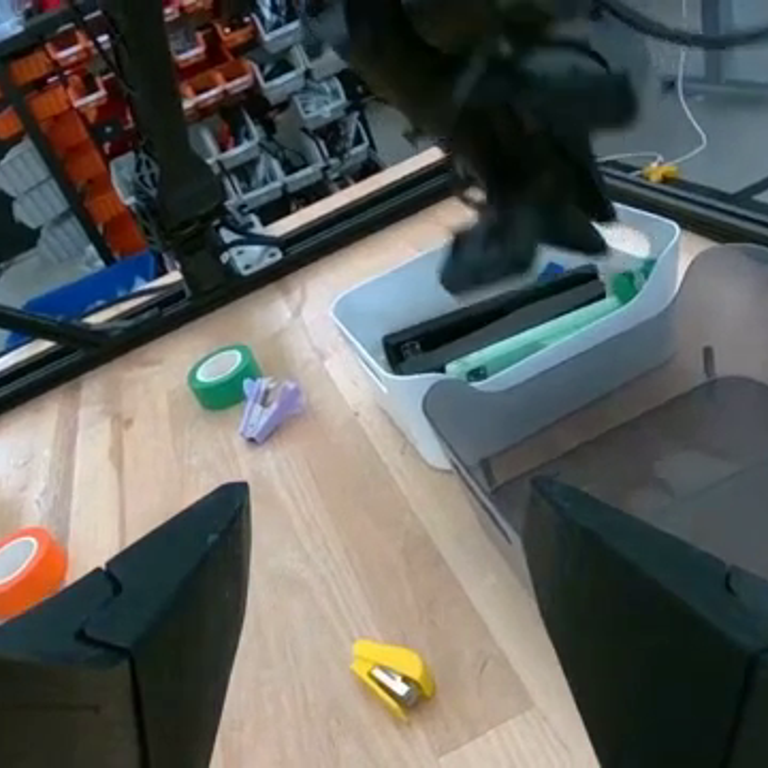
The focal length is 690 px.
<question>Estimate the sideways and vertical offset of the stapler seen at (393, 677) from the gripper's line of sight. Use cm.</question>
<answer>right by 2.3 cm and down by 17.5 cm</answer>
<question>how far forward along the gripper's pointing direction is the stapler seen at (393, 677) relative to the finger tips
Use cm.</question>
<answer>about 14.9 cm</answer>
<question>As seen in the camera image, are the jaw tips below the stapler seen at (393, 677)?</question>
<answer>no</answer>
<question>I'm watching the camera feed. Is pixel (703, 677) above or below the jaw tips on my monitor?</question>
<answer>below</answer>
